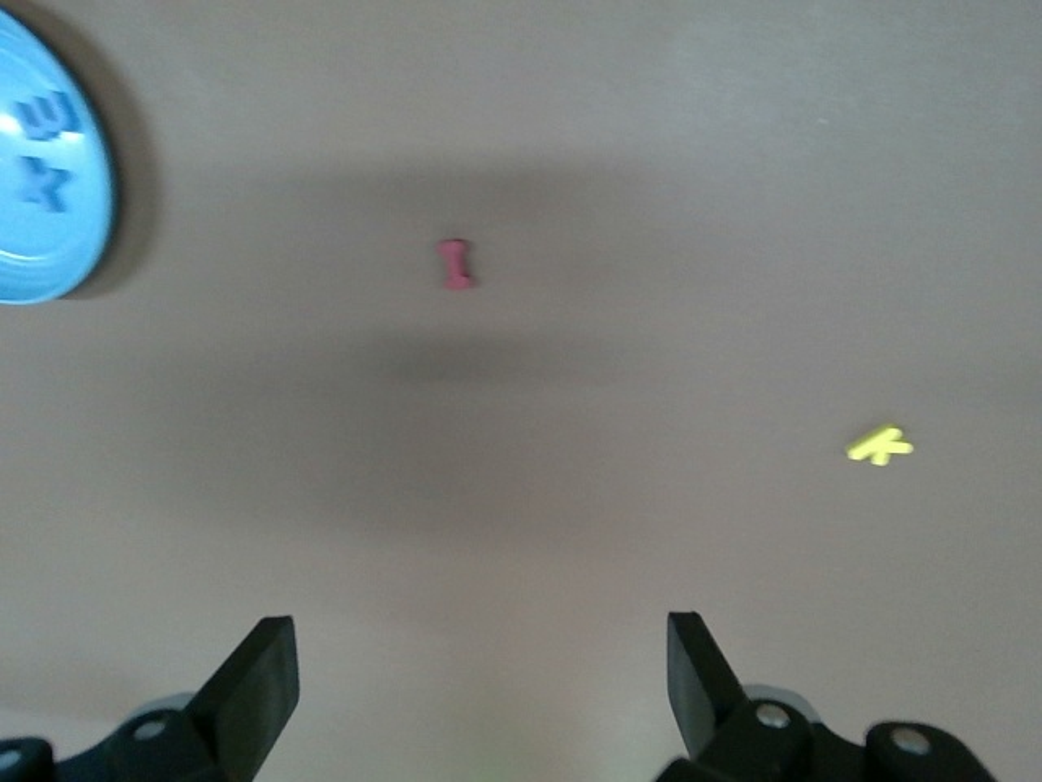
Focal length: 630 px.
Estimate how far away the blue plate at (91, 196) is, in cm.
40.8
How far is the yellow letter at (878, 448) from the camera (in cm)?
39.5
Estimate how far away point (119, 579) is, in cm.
57.4
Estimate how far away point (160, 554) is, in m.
0.554
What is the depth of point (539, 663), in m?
0.535
